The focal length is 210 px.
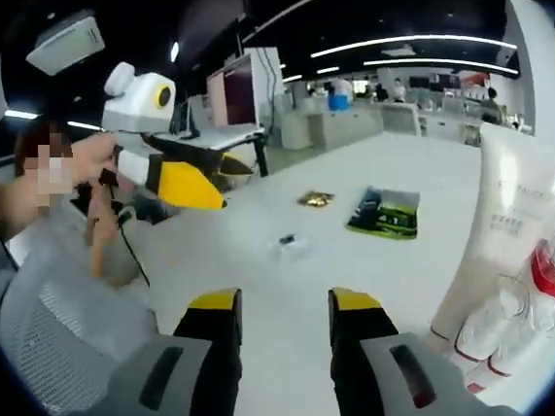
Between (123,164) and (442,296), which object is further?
(442,296)

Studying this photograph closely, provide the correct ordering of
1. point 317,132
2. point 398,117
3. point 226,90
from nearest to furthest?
point 226,90 < point 398,117 < point 317,132

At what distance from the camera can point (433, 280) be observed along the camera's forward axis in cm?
18.5

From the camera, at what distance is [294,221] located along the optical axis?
37.0 cm

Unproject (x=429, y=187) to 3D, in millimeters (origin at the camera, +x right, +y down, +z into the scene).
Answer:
(344, -45, 376)

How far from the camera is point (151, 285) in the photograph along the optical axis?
272mm

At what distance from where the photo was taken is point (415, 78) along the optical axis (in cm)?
336.8

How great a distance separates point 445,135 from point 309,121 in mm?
2317

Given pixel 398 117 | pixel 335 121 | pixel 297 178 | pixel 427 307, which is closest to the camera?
pixel 427 307

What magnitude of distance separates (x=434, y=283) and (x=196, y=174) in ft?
0.883

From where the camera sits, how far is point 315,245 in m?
0.300

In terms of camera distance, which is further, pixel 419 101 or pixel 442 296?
pixel 419 101

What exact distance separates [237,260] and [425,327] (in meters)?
0.264

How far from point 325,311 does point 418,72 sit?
5.568 meters

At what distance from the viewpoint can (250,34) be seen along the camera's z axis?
10.252ft

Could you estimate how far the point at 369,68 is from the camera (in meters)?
3.887

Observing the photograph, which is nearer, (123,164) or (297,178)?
(123,164)

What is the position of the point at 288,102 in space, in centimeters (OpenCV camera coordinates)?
(20.0, -212.4, 377.4)

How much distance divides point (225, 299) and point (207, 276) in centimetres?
20.5

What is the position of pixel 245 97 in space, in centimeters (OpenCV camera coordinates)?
(-10.1, -33.5, 56.1)

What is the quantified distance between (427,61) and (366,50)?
1.547 metres

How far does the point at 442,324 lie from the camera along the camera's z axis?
99mm

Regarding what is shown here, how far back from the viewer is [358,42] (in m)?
3.371
